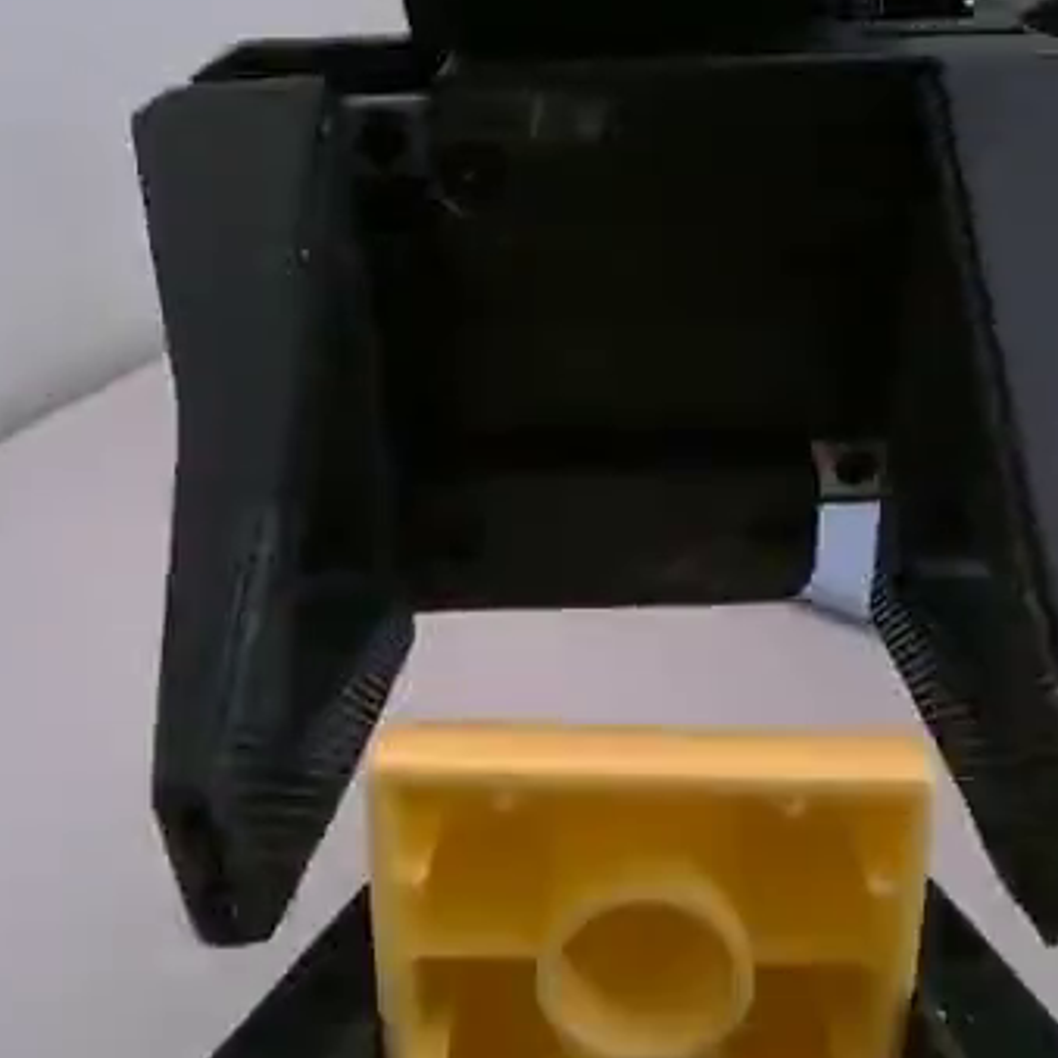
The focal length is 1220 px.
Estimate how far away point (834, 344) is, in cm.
14.3
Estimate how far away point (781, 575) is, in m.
0.157
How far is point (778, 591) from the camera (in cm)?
15.8
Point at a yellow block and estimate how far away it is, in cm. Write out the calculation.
Position in the image: (650, 897)
Opposite edges: (376, 972), (915, 972)
Size in the image = 915 - 376 = 539 px
True size ≈ 3.2 cm
Depth = focal length * true size / size in the image = 1220 * 3.2 / 539 = 7.2 cm
